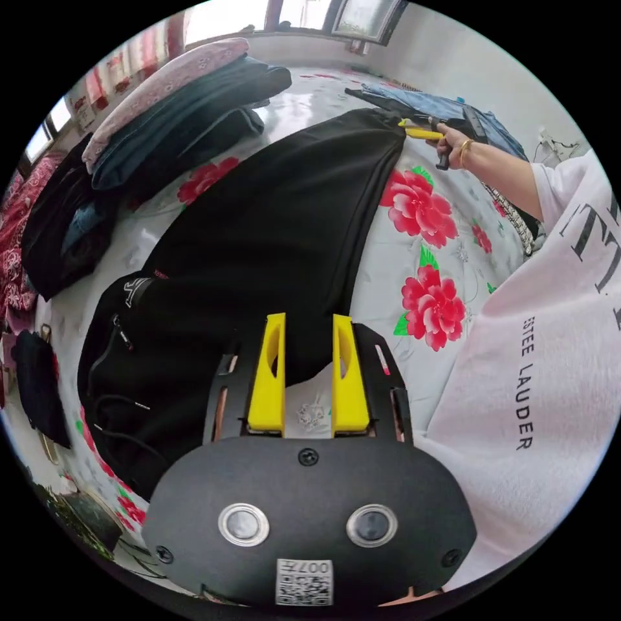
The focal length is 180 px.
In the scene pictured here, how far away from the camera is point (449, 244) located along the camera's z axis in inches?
9.79

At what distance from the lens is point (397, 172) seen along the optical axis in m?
0.26

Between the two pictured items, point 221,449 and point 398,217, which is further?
point 398,217

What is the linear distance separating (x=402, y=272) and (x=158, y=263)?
1.119 ft

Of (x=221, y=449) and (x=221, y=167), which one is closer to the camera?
(x=221, y=449)

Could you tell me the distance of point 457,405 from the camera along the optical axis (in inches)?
8.02

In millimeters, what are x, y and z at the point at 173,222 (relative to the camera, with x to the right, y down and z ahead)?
(-208, -139, 202)

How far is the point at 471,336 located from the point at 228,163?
1.645ft

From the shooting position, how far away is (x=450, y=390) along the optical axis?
0.21m

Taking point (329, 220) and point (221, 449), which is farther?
point (329, 220)

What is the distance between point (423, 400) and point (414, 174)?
404 mm

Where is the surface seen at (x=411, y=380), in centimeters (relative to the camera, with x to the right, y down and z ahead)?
(12.6, 8.3, 20.6)

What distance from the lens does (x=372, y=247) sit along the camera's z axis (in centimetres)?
22.8

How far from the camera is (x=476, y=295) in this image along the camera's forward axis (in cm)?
24.2

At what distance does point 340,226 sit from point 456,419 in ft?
1.09

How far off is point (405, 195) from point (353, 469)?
0.36 m

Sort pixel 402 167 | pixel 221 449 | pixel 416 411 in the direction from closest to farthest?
pixel 221 449, pixel 416 411, pixel 402 167

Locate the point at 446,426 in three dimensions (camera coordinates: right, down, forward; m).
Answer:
(0.200, 0.167, 0.198)

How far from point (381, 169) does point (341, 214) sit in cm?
14.9

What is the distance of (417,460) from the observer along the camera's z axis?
4.2 centimetres

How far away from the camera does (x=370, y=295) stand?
21.7cm

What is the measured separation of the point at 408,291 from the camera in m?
0.23

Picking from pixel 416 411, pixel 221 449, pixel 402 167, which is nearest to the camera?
pixel 221 449
